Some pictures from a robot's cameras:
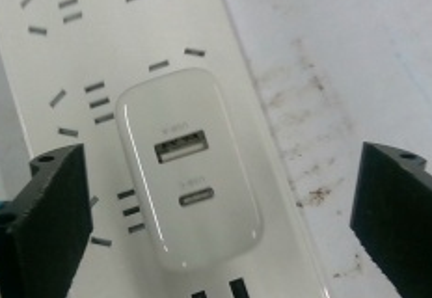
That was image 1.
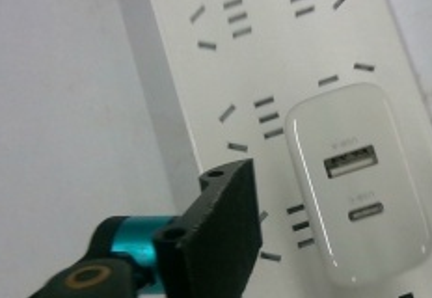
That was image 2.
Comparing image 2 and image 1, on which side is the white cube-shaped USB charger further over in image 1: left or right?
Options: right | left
left
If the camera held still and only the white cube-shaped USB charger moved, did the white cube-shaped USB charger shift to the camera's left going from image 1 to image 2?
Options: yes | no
no
